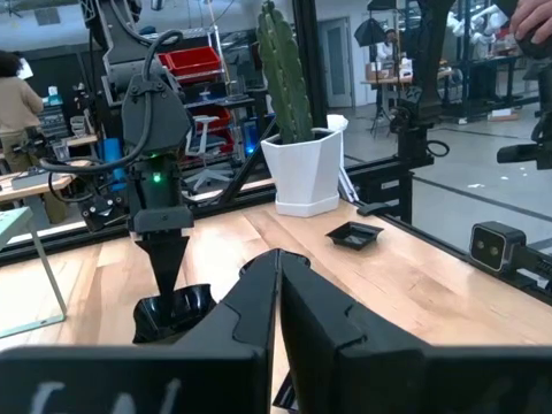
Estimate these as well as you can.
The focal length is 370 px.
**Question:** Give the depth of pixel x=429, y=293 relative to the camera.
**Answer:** about 42.1 centimetres

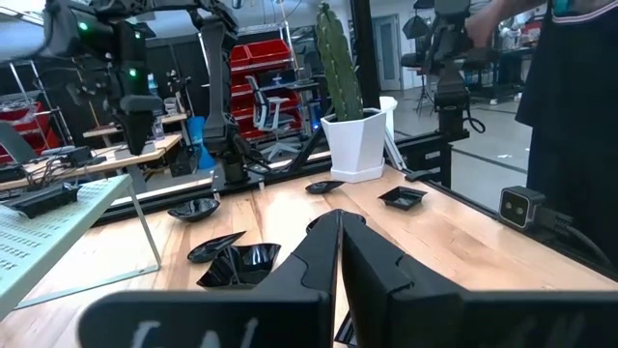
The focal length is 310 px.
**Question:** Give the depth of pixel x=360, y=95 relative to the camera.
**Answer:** about 68.3 centimetres

